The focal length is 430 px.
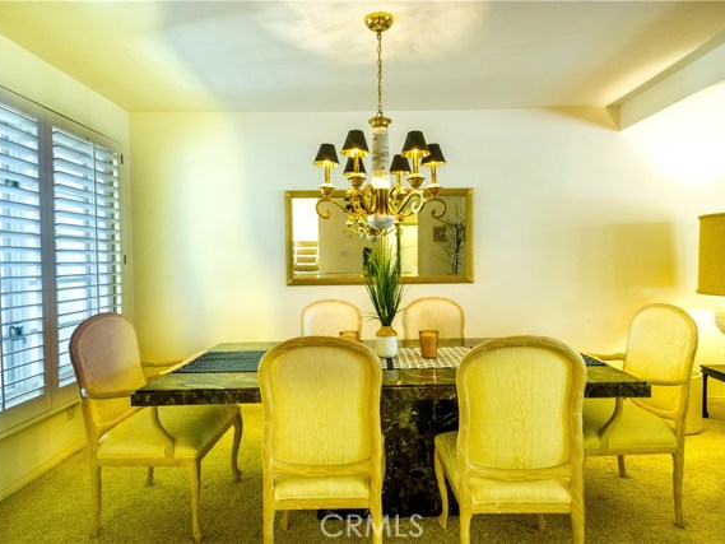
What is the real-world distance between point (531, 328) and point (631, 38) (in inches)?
83.0

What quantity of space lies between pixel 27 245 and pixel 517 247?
327 centimetres

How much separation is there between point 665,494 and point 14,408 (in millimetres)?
3373

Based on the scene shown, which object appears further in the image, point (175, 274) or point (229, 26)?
point (175, 274)

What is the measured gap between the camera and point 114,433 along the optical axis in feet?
6.51

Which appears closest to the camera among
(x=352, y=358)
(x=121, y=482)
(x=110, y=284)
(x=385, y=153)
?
(x=352, y=358)

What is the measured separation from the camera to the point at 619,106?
11.0ft

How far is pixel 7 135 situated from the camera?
232 cm

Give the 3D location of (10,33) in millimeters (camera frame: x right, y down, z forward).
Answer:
(-1843, -1251, 2339)

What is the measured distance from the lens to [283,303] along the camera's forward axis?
3.55m

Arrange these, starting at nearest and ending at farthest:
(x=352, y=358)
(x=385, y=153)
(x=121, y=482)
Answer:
1. (x=352, y=358)
2. (x=385, y=153)
3. (x=121, y=482)

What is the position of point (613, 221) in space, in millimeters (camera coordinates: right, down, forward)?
(2031, -412, 3415)

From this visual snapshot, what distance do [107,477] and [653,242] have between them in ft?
13.6

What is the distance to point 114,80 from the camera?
292 centimetres

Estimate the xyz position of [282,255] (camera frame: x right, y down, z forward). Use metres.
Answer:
(-0.65, -0.13, 3.53)

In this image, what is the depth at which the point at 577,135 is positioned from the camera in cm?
341

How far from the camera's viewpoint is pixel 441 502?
2001mm

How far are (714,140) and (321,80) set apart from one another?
10.3 ft

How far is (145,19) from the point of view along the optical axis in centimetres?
215

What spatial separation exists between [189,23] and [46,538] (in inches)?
97.4

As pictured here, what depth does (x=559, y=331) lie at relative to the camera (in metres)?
3.48

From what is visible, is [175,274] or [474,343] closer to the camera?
[474,343]
